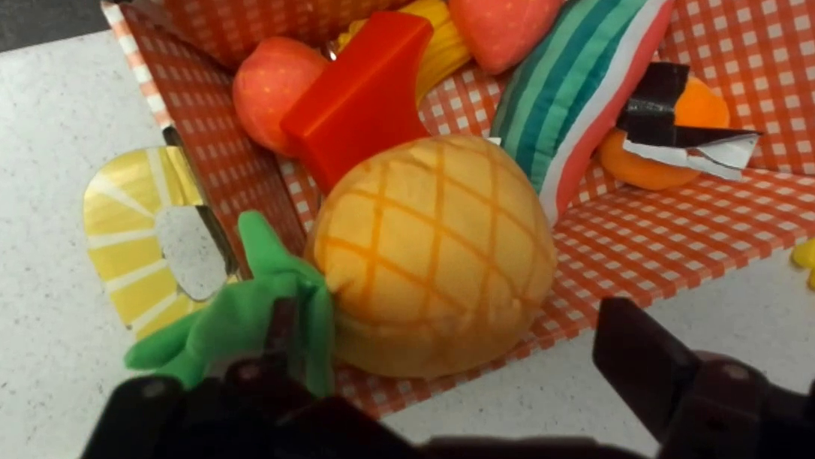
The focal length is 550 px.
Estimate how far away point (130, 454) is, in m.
0.091
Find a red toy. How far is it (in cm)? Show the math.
Position in the image: (353, 117)
Edges: (313, 175), (428, 43)
Span in pixels = √((428 - 313)² + (175 - 43)²) = 175 px
Actual span ≈ 7.0 cm
Distance = focal length × actual span / span in pixels = 550 × 7.0 / 175 = 22.0 cm
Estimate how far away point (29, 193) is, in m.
0.285
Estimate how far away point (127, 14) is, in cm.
19.0
